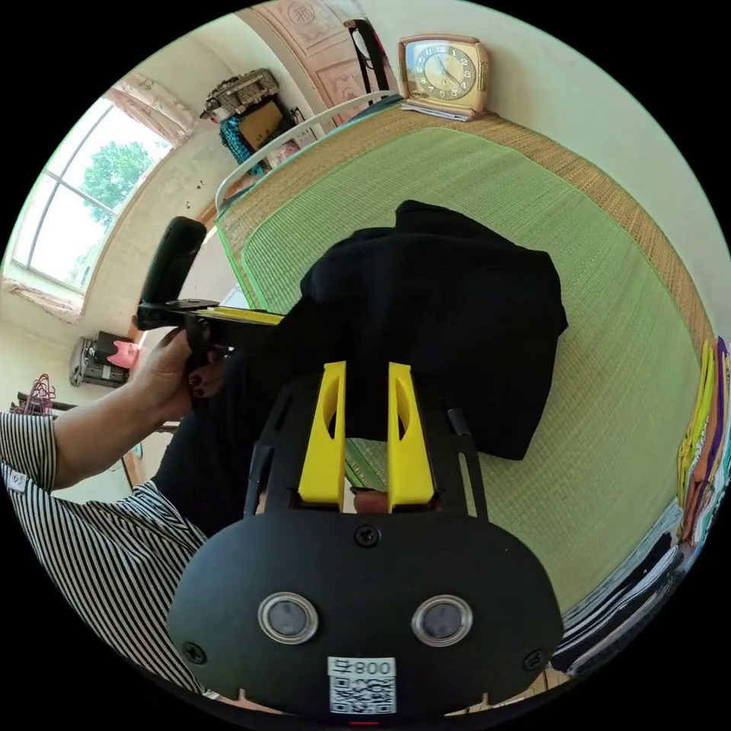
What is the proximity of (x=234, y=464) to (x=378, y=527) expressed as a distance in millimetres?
314

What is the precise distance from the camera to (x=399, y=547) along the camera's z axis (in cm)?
4.2

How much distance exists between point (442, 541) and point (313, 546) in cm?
3.3

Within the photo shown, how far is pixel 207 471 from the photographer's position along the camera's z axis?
0.242m

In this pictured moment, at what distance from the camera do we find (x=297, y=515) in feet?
0.157

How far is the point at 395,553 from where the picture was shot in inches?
1.60

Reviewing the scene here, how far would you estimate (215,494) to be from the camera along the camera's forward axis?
0.780 ft

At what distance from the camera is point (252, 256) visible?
33.3 cm

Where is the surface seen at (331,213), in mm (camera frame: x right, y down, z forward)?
(-69, -286, 318)

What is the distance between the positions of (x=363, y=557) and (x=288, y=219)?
48.0 centimetres

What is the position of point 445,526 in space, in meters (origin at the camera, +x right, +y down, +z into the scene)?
(0.020, 0.041, 0.046)

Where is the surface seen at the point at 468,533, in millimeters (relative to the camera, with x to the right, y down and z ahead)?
(26, 43, 44)

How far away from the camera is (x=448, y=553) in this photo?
1.56 inches

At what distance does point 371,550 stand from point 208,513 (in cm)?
34.2

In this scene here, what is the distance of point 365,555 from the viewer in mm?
40

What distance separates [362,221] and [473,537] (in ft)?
1.265

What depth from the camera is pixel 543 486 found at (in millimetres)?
170
